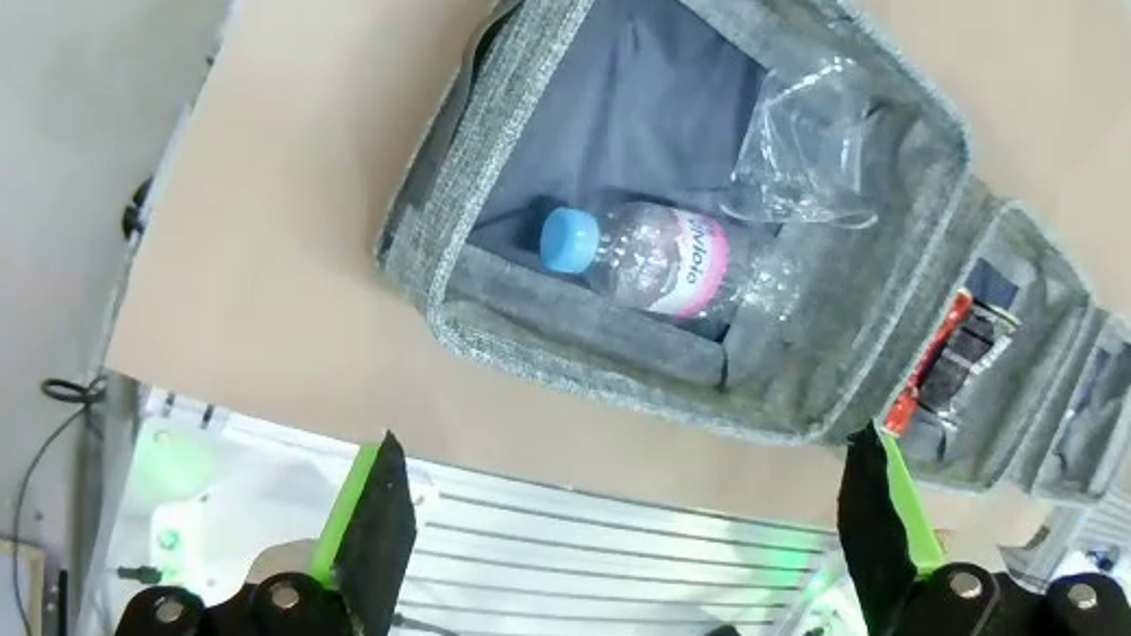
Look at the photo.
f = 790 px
How wide should I open the fingers to get around the bottle?
Answer: Just about 59 mm.
How much distance separates the camera from the bottle?
Answer: About 423 mm from the camera.
